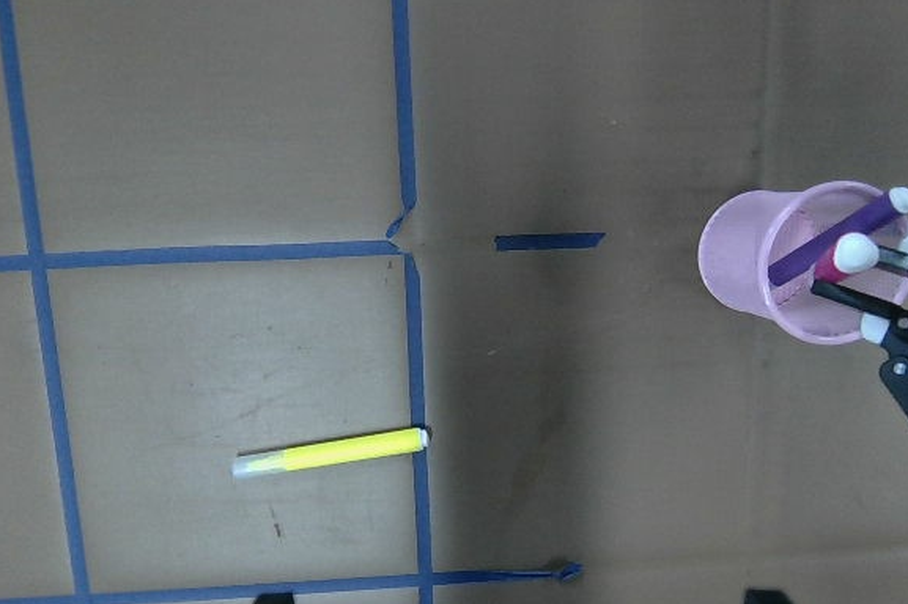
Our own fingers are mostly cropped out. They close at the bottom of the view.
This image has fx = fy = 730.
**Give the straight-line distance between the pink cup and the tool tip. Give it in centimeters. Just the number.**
32.0

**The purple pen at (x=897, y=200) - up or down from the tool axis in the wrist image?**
up

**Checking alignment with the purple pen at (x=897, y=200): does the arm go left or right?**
right

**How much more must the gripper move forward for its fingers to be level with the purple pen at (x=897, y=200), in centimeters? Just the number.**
22.9

